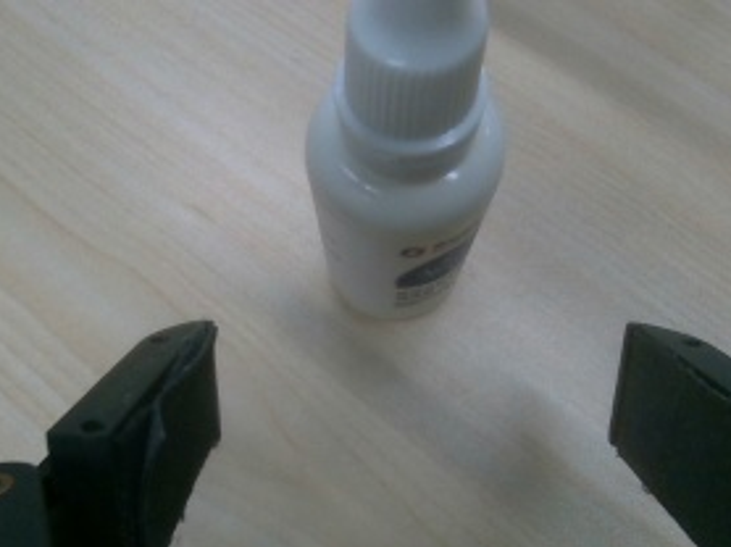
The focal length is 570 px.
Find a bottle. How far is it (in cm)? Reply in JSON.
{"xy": [408, 169], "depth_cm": 7.5}
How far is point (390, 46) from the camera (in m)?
0.061
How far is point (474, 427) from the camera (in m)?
0.124
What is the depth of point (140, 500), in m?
0.066
